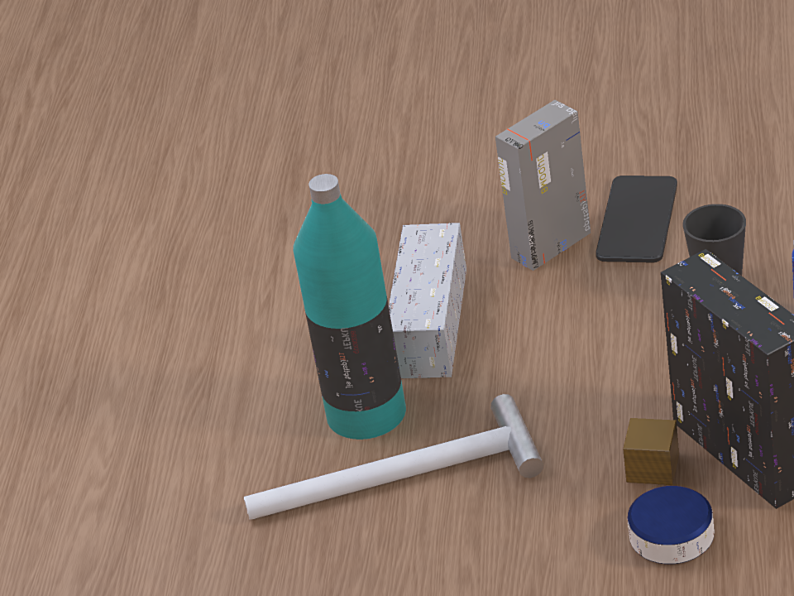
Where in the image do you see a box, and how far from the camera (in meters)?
(428, 299), 2.795 meters

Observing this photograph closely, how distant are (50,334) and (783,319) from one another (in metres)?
0.916

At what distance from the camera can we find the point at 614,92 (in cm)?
318.8

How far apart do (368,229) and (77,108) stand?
83.4 cm

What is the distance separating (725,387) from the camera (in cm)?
254.2

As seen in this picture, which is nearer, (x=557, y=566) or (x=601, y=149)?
(x=557, y=566)

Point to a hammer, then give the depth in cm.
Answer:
[410, 464], 265.6 cm

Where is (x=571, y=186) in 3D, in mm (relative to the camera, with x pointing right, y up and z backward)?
(201, 128, -2905)

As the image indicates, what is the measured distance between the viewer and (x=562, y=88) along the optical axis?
3209mm

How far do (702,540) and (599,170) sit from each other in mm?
680

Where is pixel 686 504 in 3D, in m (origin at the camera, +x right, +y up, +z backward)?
(0.290, -0.207, -2.533)

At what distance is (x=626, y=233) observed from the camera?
2942 millimetres

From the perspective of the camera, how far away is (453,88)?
3244mm

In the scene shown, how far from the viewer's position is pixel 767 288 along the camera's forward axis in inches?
111.82

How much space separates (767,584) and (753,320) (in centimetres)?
25.9

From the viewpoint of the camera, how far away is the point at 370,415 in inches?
106.69

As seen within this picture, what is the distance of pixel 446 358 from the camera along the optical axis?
9.107 ft

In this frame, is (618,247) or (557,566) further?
(618,247)
